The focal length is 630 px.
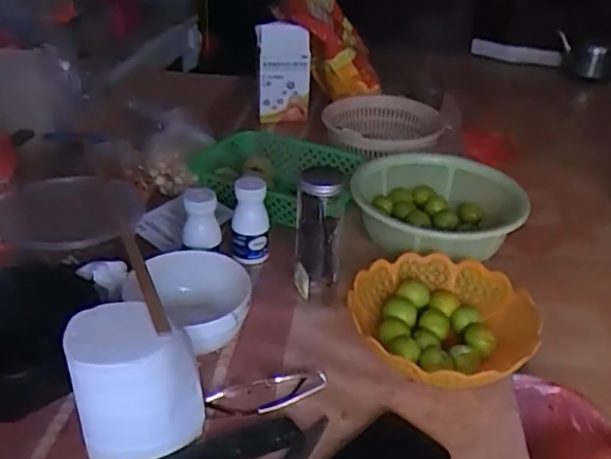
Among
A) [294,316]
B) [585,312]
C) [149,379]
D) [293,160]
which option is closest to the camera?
[149,379]

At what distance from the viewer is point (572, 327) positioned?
132.1cm

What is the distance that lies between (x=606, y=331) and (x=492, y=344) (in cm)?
81.4

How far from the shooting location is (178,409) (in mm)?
553

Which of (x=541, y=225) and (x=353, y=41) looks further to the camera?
(x=541, y=225)

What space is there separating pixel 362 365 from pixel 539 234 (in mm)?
1140

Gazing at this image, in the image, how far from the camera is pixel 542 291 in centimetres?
138.5

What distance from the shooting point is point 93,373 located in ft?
1.613

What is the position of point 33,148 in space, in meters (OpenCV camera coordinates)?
(-0.469, -0.139, 1.084)

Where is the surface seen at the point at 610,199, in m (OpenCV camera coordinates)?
(0.872, -0.086, 1.800)

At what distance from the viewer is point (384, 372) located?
0.660m

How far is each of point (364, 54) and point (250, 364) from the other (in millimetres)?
694

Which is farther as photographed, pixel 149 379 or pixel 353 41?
pixel 353 41

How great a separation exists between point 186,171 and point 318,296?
306 mm

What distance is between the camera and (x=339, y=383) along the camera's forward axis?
644 mm

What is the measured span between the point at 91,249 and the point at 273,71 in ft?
1.925

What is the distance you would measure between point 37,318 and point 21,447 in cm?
14.9

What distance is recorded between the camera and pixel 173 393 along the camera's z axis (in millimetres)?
541

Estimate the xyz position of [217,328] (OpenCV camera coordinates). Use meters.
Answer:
(-0.089, 0.100, 0.636)

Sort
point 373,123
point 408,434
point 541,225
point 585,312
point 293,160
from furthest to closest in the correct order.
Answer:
1. point 541,225
2. point 585,312
3. point 373,123
4. point 293,160
5. point 408,434

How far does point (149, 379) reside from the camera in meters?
0.504

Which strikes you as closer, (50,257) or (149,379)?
(149,379)

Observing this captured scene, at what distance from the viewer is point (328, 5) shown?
126.7cm
